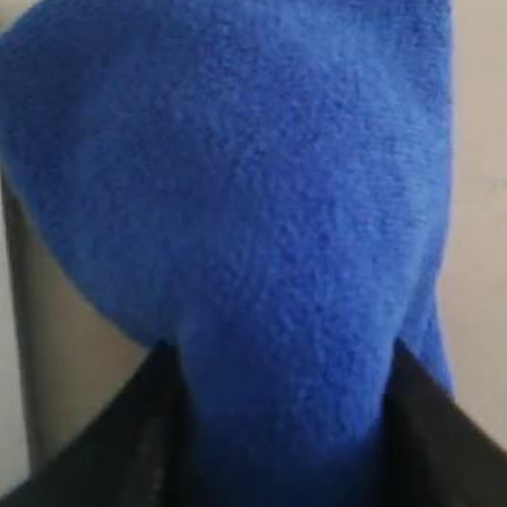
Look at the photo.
<question>Fingertips to the blue cloth at (216, 118): how far?
[A] 0.050 m [B] 0.033 m</question>
<answer>A</answer>
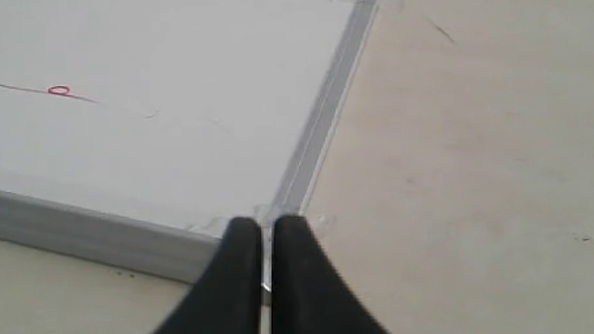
<question>Fingertips to the whiteboard at (116, 90): how far?
[A] 0.570 m [B] 0.200 m [C] 0.338 m</question>
<answer>C</answer>
